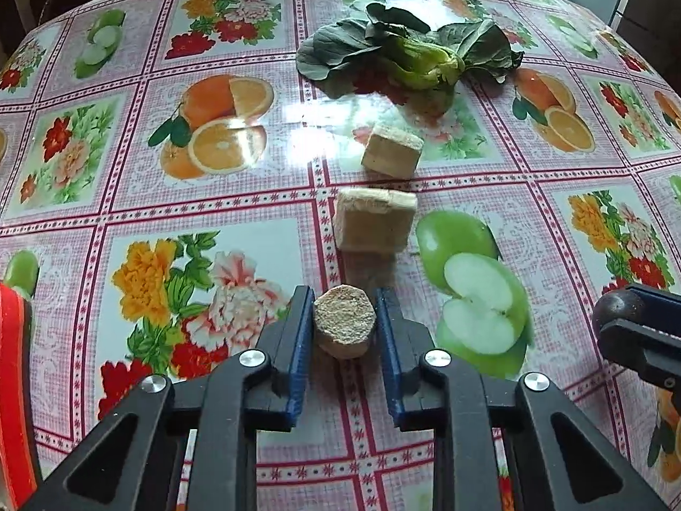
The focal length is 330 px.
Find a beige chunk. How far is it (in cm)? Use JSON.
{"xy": [373, 220], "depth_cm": 12.5}
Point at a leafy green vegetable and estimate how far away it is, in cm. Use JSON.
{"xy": [420, 59], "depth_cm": 19.2}
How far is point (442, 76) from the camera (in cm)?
19.8
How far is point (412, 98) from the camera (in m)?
0.206
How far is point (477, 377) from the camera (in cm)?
7.0
